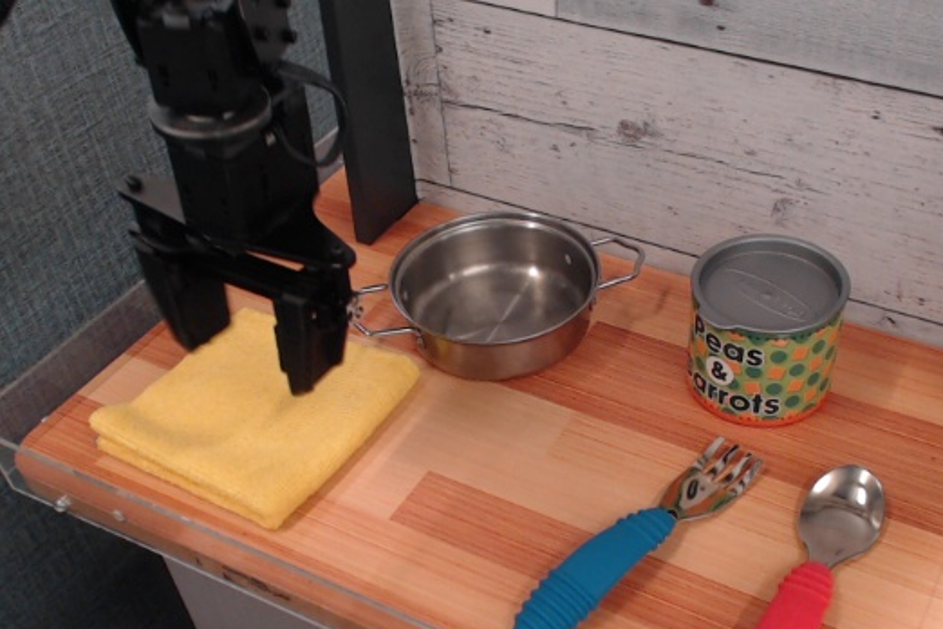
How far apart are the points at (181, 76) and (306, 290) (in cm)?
8.2
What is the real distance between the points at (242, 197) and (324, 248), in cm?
3.2
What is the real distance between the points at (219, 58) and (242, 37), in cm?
1.3
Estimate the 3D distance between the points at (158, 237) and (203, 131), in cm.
7.3
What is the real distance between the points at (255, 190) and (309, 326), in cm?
5.1
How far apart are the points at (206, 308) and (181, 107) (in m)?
0.105
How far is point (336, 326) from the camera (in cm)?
43.1
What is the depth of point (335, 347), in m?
0.439
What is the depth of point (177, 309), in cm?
43.4
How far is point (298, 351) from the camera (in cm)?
41.3
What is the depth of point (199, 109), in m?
0.364
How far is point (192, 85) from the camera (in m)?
0.358
